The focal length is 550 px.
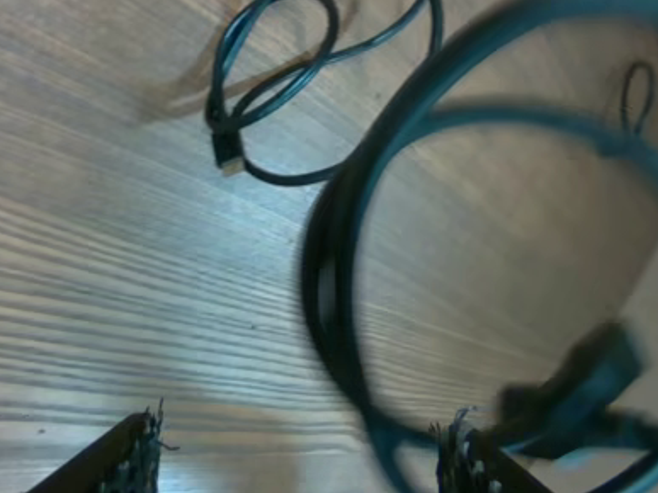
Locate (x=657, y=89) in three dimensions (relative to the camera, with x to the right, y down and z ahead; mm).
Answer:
(385, -185, 659)

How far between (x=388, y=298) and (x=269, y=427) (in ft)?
0.479

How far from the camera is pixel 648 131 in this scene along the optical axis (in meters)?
0.690

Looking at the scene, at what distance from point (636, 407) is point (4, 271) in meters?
0.893

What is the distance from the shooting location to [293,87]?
325 millimetres

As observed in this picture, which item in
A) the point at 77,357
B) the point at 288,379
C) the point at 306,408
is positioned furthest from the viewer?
the point at 306,408

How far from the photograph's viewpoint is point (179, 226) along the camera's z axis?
1.036 ft

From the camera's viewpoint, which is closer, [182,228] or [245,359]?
[182,228]

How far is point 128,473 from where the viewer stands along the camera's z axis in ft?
0.254

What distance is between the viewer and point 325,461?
20.29 inches

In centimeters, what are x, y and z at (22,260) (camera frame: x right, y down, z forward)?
(-15.1, 0.7, 26.5)

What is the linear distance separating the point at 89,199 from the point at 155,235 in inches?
1.73

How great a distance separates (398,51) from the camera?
0.374 m

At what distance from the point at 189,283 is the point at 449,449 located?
0.267 meters

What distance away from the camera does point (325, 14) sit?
12.77 inches

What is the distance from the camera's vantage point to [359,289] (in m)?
0.448

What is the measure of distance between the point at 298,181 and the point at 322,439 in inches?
10.12

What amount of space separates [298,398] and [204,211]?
20.0 cm

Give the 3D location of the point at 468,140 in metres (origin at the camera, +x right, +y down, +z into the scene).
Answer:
(0.115, -0.088, 0.462)

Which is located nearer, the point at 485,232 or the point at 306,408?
the point at 306,408

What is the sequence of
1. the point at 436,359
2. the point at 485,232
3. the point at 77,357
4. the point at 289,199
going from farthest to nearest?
the point at 436,359, the point at 485,232, the point at 289,199, the point at 77,357

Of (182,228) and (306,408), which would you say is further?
(306,408)

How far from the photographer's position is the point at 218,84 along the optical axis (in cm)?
29.4
